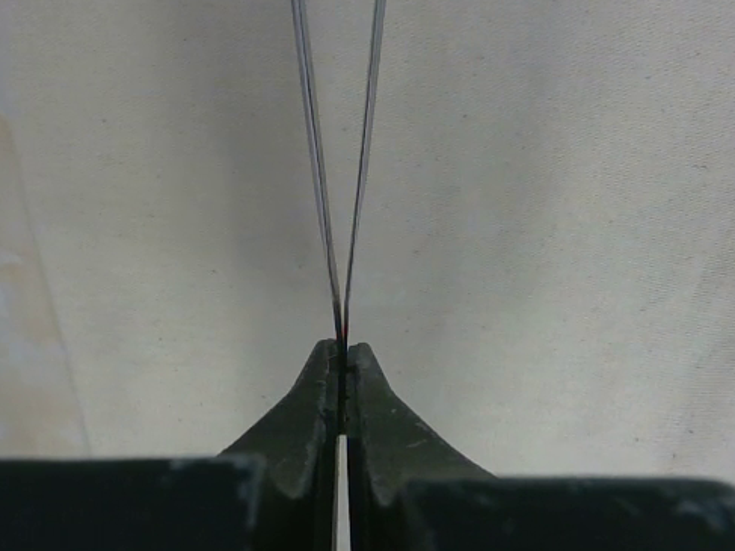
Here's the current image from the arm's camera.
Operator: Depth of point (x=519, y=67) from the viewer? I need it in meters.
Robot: 0.133 m.
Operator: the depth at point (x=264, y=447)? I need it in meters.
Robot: 0.083 m.
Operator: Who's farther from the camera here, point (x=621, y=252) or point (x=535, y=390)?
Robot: Point (x=535, y=390).
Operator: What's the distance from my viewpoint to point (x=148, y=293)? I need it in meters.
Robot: 0.173 m.
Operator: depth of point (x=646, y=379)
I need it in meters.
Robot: 0.169 m.
